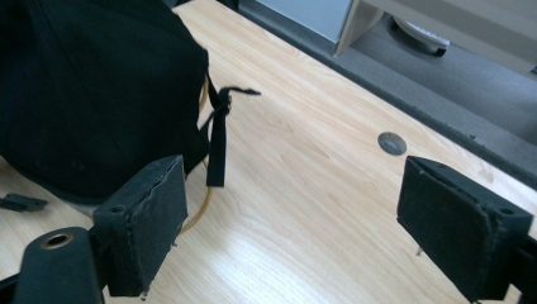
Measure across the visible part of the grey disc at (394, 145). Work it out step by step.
Physical span ~ 4.5 cm
Opposite edges: (383, 134), (402, 153)
Span in pixels = sqrt((402 - 383)**2 + (153 - 134)**2) = 27 px
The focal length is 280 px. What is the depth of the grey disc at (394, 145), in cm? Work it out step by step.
Distance from the camera = focal length * physical span / span in pixels = 280 * 4.5 / 27 = 46.7 cm
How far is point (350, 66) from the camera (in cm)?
156.4
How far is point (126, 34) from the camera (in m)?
0.168
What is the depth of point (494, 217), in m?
0.060
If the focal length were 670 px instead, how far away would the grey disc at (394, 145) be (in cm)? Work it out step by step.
Distance from the camera = focal length * physical span / span in pixels = 670 * 4.5 / 27 = 111.7 cm
